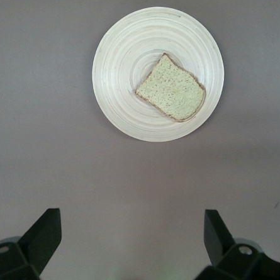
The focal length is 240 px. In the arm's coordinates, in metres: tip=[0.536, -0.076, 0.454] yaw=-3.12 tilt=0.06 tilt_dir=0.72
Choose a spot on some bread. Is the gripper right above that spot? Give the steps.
Bread: pixel (171, 96)
Spot straight below the gripper: (152, 135)
Offset right in the image ≈ 0.047 m
Offset up in the image ≈ 0.091 m
Image right, in the arm's axes = (cos(yaw), sin(yaw)) = (cos(-3.12), sin(-3.12)) = (-1.000, -0.022)
Image up, in the arm's axes = (-sin(yaw), cos(yaw)) = (0.022, -1.000)
Move = offset right × image right + offset up × image up = 0.047 × (-1.000, -0.022) + 0.091 × (0.022, -1.000) = (-0.045, -0.092) m
Goal = tip + move = (0.536, -0.076) + (-0.045, -0.092) = (0.491, -0.168) m
Distance to move = √((-0.045)² + (-0.092)²) = 0.102 m
Lined up (within 0.02 m)? 0.102 ≥ 0.02, so no
